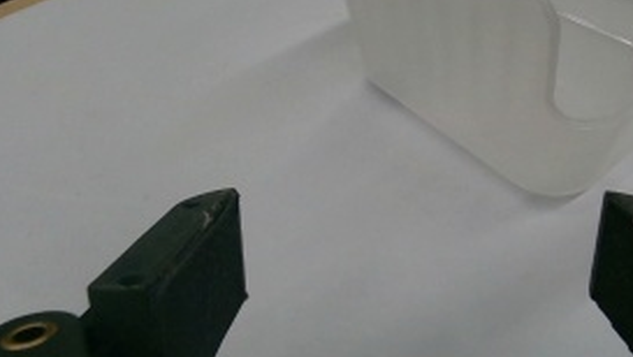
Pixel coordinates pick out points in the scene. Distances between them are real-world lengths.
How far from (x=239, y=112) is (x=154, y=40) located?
100mm

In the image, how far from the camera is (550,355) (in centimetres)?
15.9

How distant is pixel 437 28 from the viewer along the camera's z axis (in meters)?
0.185

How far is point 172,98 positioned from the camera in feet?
0.939

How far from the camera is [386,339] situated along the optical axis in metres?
0.174

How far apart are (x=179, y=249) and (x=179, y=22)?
0.951 ft

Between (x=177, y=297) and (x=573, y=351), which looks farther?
(x=573, y=351)

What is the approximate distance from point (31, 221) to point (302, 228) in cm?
12.8

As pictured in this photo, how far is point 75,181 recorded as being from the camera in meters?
0.257

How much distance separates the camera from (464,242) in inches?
7.62

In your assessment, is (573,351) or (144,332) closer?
(144,332)

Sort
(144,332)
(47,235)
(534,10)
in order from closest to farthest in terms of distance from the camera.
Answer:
(144,332) → (534,10) → (47,235)

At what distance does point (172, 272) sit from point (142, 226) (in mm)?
166

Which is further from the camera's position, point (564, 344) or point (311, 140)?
point (311, 140)

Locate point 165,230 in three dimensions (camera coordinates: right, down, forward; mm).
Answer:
(-25, 9, 86)

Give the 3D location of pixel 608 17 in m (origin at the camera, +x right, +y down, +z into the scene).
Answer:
(0.153, -0.085, 0.250)

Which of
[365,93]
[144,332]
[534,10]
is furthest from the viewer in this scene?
[365,93]

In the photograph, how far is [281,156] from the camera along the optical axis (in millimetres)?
242

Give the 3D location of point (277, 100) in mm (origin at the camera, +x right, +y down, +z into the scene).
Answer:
(-20, -41, 270)

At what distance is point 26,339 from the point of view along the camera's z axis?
70 millimetres

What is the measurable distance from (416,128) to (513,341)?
110mm

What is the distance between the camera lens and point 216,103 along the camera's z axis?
0.277 m

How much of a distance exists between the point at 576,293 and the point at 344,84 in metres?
0.155
